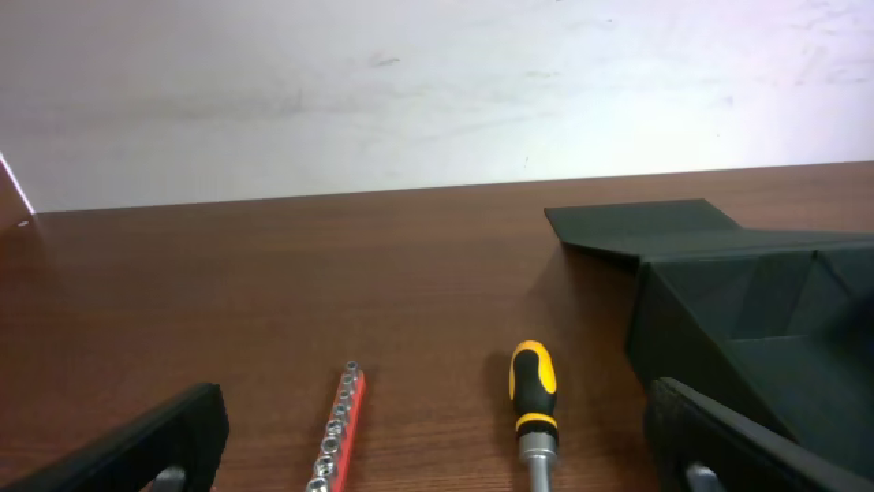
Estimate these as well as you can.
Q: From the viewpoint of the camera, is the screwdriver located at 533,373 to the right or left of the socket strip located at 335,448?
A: right
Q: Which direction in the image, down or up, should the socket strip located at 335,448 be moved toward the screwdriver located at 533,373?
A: up
